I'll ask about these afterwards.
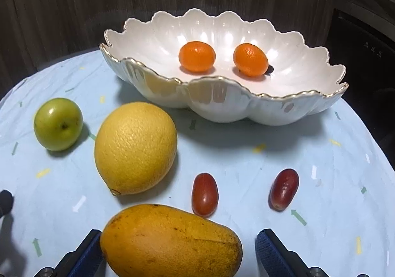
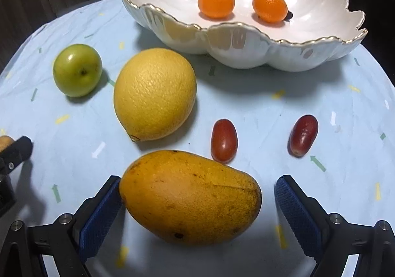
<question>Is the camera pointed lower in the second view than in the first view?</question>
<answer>Yes</answer>
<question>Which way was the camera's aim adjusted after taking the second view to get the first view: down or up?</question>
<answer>Up</answer>
